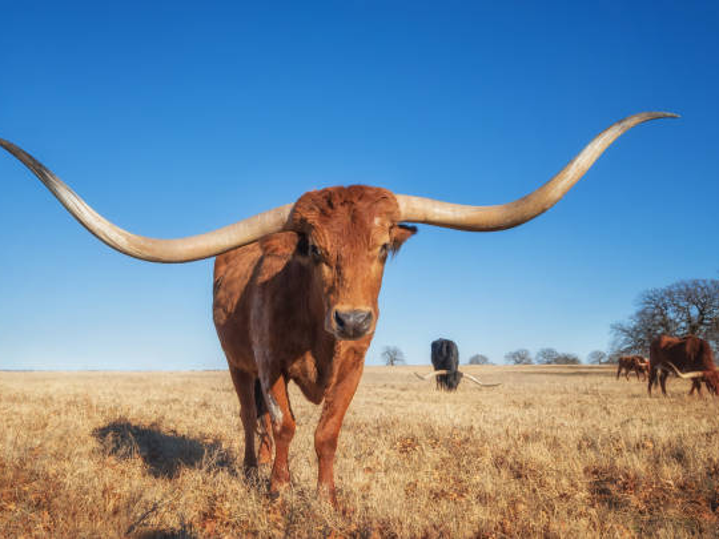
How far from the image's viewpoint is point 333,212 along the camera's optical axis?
3.60 metres

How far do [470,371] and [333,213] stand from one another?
156 ft

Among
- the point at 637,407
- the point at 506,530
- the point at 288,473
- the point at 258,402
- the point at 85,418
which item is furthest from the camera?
the point at 637,407

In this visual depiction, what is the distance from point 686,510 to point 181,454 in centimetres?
529

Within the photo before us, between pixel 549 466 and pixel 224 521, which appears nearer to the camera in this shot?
pixel 224 521

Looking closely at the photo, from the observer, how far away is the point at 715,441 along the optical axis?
625cm

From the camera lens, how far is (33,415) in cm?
847

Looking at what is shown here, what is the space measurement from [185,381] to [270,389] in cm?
2178

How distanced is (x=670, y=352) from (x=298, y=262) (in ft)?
57.5

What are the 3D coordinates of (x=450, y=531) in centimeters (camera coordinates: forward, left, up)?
(332, -57, -163)

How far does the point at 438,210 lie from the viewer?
4081 millimetres

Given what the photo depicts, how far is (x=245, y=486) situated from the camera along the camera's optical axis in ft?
15.1

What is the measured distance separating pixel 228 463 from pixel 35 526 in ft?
9.69

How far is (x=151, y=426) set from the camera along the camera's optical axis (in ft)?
27.7

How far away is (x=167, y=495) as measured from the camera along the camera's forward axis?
4329 millimetres

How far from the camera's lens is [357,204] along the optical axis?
143 inches

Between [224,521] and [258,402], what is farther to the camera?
[258,402]

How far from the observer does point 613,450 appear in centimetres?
589

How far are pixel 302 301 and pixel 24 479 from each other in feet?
9.19

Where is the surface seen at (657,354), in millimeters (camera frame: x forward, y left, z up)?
(18284, -10283, -2943)

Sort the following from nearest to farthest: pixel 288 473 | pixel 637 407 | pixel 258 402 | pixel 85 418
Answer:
pixel 288 473
pixel 258 402
pixel 85 418
pixel 637 407

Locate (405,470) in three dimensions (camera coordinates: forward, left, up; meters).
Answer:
(5.41, -0.47, -2.04)
